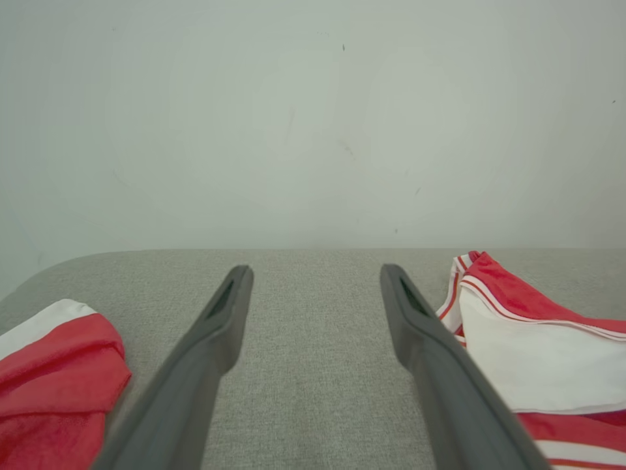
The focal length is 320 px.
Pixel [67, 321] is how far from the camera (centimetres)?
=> approx. 22.3 centimetres
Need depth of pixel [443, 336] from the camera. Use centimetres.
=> approx. 7.4 centimetres
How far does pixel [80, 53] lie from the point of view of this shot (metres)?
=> approx. 0.505 metres
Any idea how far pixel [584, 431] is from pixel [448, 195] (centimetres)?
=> approx. 55.8 centimetres
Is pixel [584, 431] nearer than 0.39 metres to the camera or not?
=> yes
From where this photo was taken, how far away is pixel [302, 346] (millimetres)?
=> approx. 253 millimetres
